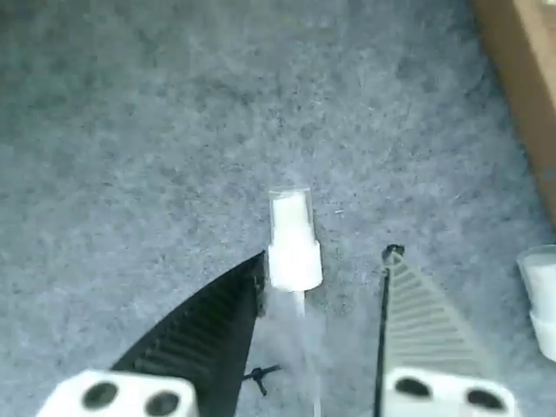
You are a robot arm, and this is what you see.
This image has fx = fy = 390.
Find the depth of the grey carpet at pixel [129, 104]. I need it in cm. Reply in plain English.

The range from the camera to the grey carpet at pixel [129, 104] is 17.9 cm.

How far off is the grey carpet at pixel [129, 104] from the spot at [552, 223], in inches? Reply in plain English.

From the spot at [552, 223] to the grey carpet at pixel [129, 104] it is 7.3 in.

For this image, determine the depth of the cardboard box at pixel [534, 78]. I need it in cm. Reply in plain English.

The cardboard box at pixel [534, 78] has a depth from the camera of 11.6 cm.

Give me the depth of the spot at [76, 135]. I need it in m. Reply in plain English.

The distance from the camera to the spot at [76, 135] is 0.187 m.

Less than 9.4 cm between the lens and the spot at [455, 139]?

No

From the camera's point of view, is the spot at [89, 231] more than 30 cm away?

No

